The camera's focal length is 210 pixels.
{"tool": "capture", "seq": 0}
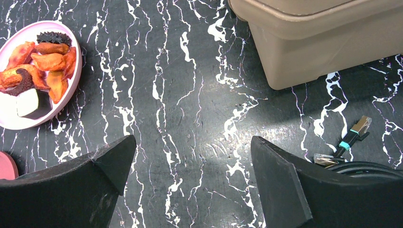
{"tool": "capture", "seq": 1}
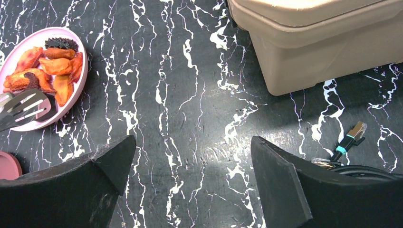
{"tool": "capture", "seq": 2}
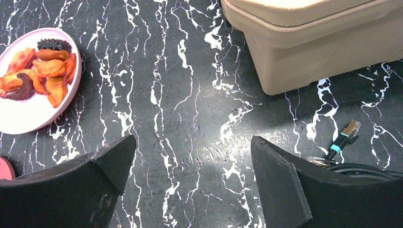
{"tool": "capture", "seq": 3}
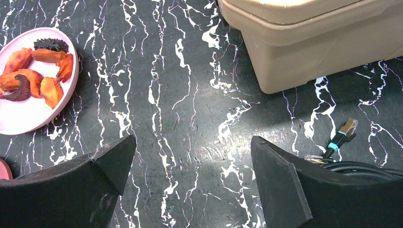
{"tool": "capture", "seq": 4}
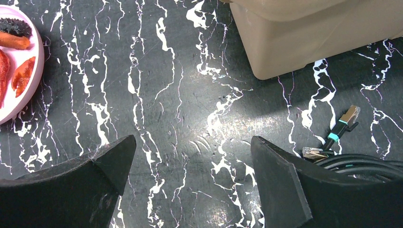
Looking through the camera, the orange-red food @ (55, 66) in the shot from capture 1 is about 34.9 cm away.
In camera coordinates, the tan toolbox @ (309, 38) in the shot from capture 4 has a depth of 15.9 cm.
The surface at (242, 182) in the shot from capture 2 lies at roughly 25.9 cm from the camera.
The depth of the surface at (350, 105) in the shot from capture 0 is 24.2 cm.
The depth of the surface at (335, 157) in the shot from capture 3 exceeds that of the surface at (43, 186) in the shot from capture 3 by 17.8 cm.
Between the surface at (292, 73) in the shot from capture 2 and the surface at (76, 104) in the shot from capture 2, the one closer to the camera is the surface at (292, 73) in the shot from capture 2.
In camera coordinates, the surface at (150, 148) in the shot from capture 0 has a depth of 29.3 cm.
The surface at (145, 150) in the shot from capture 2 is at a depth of 30.0 cm.
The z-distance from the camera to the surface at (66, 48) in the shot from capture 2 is 36.7 cm.
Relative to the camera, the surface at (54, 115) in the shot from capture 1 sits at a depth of 33.1 cm.
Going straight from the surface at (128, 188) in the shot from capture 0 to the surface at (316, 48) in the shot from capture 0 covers 27.8 cm.
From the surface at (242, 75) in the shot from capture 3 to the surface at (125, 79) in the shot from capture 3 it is 18.8 cm.
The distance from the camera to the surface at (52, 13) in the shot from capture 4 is 33.2 cm.
